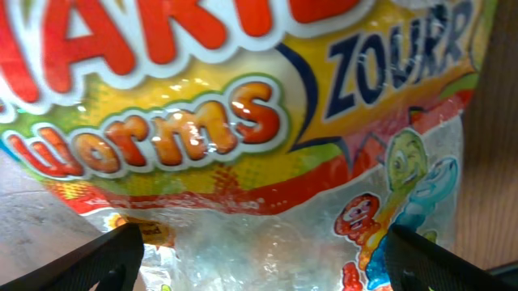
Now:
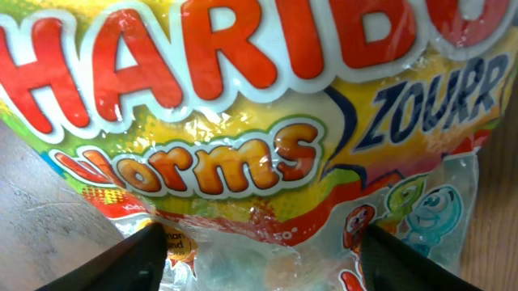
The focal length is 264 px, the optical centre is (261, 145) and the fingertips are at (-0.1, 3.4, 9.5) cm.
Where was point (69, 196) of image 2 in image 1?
[34, 184]
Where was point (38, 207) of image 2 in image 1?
[3, 197]
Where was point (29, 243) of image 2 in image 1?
[2, 235]
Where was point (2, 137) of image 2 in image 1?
out of view
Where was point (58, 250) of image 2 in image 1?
[34, 240]
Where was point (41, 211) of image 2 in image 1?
[8, 201]
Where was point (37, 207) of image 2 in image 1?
[2, 197]
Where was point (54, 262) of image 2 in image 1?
[32, 252]
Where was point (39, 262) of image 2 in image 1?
[16, 253]
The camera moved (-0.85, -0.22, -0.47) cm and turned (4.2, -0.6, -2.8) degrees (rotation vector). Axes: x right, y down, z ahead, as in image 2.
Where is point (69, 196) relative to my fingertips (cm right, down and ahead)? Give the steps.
Match in image 1: (34, 184)
Lens distortion: small
Without the rotation = (34, 184) rotated by (-4.2, 0.6, 2.8) degrees = (34, 192)
Shift in x = 34 - 69 = -35 px
Pixels from centre = 34 - 261 = -227 px
Depth = (focal length × move right - pixels from centre × move ahead) / shift = (264 × (-0.85) - (-227) × (-0.47)) / (-35) = (-224.4 - 106.69) / (-35) = -331.09 / (-35) = 9.5 cm
Right of the camera = (x - centre x) × depth / focal length = (69 - 261) × 9.5 / 264 = -6.9 cm
Down from the camera = (y - centre y) × depth / focal length = (196 - 145) × 9.5 / 264 = 1.8 cm
Offset = (right, down, depth) - fingertips = (-6.9, 1.8, 9.5) - (-0.1, 3.4, 9.5) = (-6.8, -1.6, 0.0) cm
Between the fingers? no
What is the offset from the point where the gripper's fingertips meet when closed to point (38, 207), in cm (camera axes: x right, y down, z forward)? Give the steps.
Match in image 1: (3, 197)
Lens distortion: small
Without the rotation = (3, 197) rotated by (-4.2, 0.6, 2.8) degrees = (2, 204)
Shift in x = 2 - 38 = -36 px
Pixels from centre = 2 - 261 = -259 px
Depth = (focal length × move right - pixels from centre × move ahead) / shift = (264 × (-0.85) - (-259) × (-0.47)) / (-36) = (-224.4 - 121.73) / (-36) = -346.13 / (-36) = 9.6 cm
Right of the camera = (x - centre x) × depth / focal length = (38 - 261) × 9.6 / 264 = -8.1 cm
Down from the camera = (y - centre y) × depth / focal length = (207 - 145) × 9.6 / 264 = 2.3 cm
Offset = (right, down, depth) - fingertips = (-8.1, 2.3, 9.6) - (-0.1, 3.4, 9.5) = (-8.0, -1.1, 0.1) cm
Between the fingers? no
